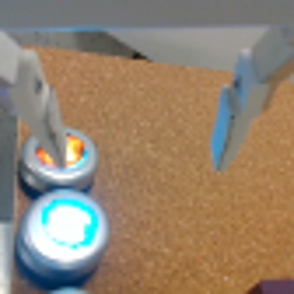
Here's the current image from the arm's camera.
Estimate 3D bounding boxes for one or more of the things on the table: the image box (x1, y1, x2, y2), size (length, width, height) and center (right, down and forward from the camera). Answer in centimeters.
round silver metal container: [18, 126, 98, 192]; [6.5, 5.7, 3.9]; [-8.0, 2.0, 33.7] cm

